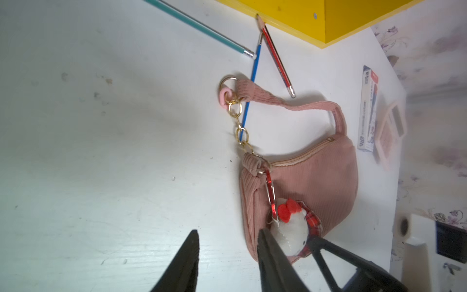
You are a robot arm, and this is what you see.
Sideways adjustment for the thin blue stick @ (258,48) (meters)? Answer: Right: 0.038 m.
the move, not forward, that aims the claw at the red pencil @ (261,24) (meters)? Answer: Right: 0.041 m, then up: 0.122 m.
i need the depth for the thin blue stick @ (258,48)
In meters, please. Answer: About 0.219 m.
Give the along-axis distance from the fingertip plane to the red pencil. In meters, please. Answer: About 0.197 m.
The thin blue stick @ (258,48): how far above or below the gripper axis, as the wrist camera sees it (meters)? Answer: Up: 0.097 m.
